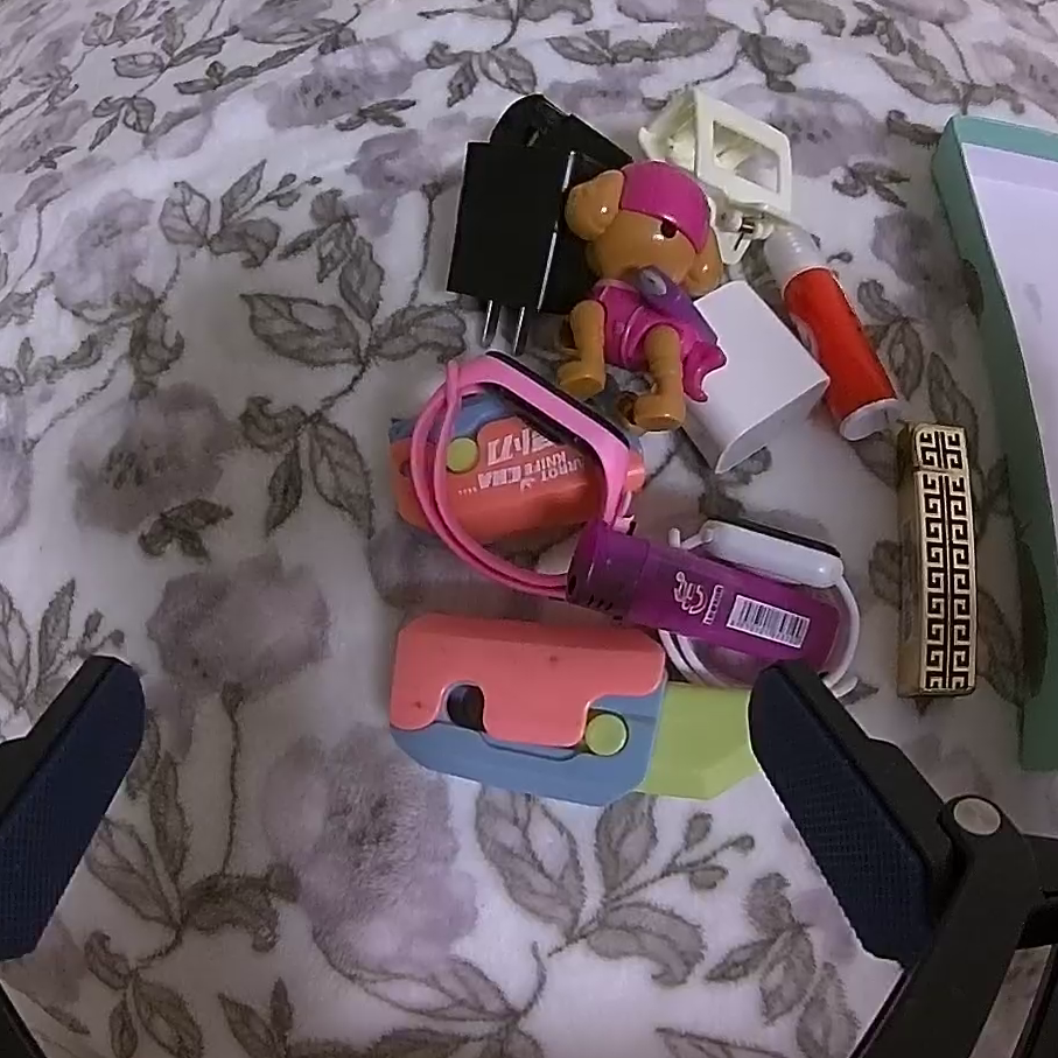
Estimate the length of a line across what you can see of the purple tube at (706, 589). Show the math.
Real span: about 2.0 cm
Endpoints: (692, 638), (716, 558)
Span in the image = sqrt((716 - 692)^2 + (638 - 558)^2) = 84 px
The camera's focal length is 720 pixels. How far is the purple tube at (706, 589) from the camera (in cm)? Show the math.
Distance = focal length * real span / span in the image = 720 * 2.0 / 84 = 17.1 cm
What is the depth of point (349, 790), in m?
0.188
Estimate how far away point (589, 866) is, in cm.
16.7
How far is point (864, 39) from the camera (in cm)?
25.6
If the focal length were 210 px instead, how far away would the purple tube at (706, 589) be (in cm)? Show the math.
Distance = focal length * real span / span in the image = 210 * 2.0 / 84 = 5.0 cm
